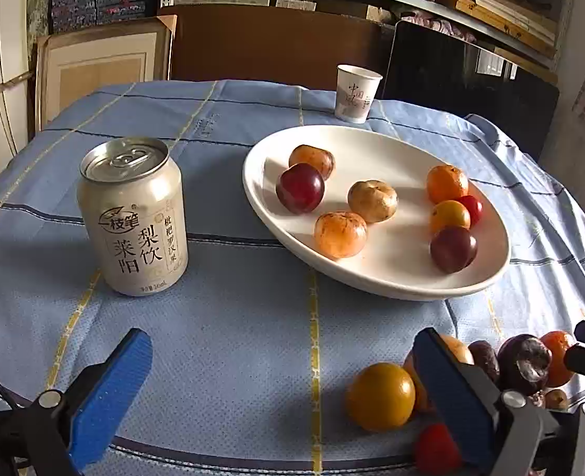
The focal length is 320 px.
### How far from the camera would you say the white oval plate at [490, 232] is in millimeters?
Around 272 mm.

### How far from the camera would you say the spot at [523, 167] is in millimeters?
Around 497 mm.

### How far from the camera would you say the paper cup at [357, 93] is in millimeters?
Around 456 mm.

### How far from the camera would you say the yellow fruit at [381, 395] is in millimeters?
Around 140 mm.

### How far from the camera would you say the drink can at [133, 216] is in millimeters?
Around 154 mm.

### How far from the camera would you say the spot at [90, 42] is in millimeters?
Around 935 mm.

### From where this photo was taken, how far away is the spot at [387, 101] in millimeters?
Around 578 mm.

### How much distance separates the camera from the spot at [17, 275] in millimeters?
Around 181 mm.

